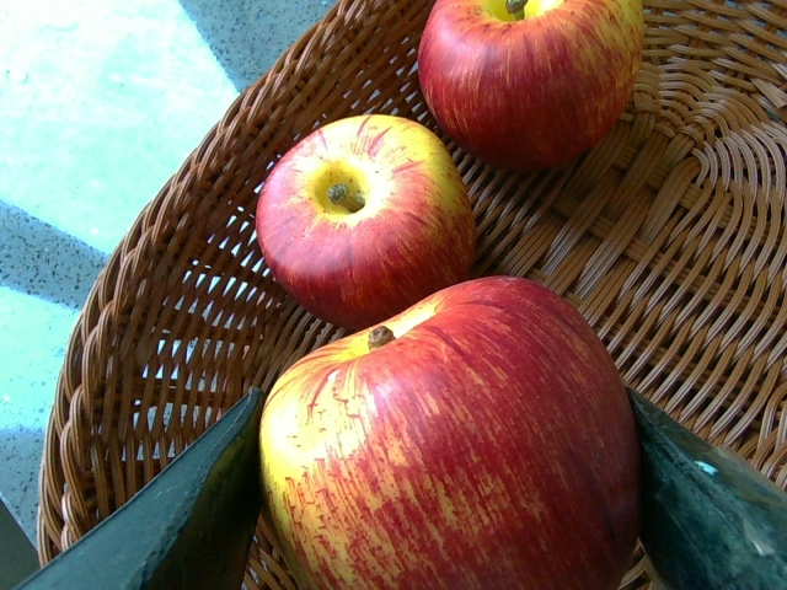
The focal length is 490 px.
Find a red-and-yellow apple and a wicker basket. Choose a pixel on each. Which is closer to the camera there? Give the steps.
Red-and-yellow apple: at (529, 91), depth ≈ 14.8 cm
Wicker basket: at (659, 232), depth ≈ 18.9 cm
Compare the depths: 14.8 < 18.9
Answer: red-and-yellow apple
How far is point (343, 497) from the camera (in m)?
0.069
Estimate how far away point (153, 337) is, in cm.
16.5
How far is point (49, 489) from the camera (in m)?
0.138
